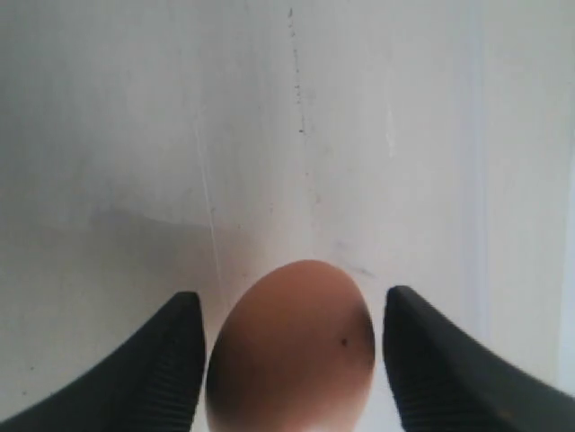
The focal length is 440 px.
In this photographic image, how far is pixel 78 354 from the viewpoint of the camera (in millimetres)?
116

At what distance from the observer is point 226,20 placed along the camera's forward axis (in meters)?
0.13

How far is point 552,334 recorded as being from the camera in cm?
33.1

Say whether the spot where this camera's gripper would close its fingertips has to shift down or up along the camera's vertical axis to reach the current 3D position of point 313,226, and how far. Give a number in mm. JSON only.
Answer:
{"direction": "up", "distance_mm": 24}

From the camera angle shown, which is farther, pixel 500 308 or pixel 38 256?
pixel 500 308

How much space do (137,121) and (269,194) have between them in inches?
1.92

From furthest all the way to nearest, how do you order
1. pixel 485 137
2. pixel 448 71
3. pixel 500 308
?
pixel 500 308
pixel 485 137
pixel 448 71

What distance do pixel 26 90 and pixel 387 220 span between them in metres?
0.14

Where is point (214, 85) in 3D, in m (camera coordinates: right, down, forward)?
(-0.021, -0.032, 0.127)

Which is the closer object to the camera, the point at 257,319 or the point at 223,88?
the point at 257,319

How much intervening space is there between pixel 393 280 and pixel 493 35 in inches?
5.09

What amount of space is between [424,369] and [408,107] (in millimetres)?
115

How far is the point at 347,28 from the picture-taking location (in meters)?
0.15

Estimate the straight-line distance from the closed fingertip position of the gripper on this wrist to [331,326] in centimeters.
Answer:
1.6

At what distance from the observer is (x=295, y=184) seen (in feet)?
0.50

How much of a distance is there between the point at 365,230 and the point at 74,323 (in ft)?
0.36

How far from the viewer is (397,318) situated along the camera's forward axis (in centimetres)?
11.7

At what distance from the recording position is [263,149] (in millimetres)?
141

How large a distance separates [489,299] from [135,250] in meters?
0.21

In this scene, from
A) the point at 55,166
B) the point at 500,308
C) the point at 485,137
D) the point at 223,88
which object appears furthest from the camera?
the point at 500,308

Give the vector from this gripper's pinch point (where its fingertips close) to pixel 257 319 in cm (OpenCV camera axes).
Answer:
(-0.9, -0.5, -1.2)

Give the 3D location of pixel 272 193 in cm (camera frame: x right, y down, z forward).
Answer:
(-0.4, -0.2, 14.6)

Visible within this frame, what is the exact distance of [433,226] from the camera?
8.26 inches

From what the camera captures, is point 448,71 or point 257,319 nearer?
point 257,319

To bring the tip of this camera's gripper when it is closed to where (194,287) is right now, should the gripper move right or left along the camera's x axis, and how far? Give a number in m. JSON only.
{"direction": "left", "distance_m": 0.029}

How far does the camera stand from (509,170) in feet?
0.82

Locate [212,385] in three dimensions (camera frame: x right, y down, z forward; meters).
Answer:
(-0.018, 0.045, 0.108)
